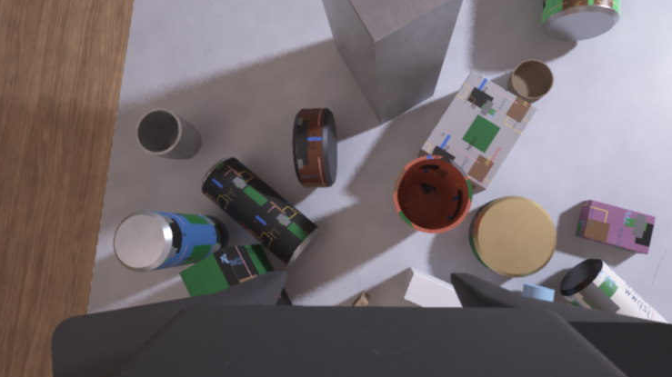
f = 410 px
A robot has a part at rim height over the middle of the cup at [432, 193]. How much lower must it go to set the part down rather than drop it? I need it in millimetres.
105 millimeters
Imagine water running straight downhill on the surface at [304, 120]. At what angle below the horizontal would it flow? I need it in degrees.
31 degrees
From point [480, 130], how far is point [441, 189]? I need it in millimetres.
79 millimeters
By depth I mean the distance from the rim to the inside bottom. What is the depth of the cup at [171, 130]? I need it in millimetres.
55 millimeters
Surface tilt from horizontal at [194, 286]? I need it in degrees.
0 degrees
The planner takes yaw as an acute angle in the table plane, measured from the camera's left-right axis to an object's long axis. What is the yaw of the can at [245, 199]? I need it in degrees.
39 degrees
